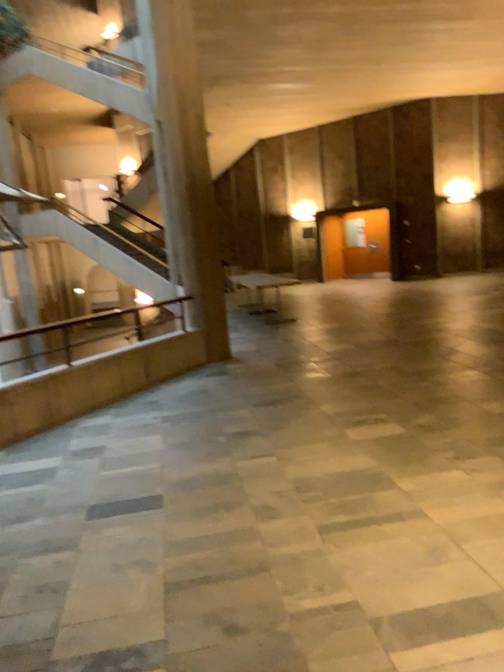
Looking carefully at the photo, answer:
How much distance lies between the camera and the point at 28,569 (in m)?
2.79

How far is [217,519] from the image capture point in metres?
3.10

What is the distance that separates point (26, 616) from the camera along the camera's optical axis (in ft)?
7.97

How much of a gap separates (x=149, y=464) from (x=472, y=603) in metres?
2.39

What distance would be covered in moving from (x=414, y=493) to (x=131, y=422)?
8.89ft

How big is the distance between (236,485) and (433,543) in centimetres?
128

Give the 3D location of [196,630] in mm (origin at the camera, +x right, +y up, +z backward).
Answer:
(-227, -1196, -2244)

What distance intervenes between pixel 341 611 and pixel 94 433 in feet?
10.2

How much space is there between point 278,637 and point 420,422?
247 centimetres

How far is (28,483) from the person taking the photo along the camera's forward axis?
384 centimetres

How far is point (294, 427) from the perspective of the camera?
14.5 ft

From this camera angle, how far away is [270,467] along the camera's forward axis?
12.2 feet

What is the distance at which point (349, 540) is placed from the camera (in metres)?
2.77

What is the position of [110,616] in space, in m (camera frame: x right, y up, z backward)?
(-0.61, -1.21, -2.38)

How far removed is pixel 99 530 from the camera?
311cm

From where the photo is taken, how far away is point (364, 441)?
402 centimetres

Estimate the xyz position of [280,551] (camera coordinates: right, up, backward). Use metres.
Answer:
(0.14, -1.07, -2.73)
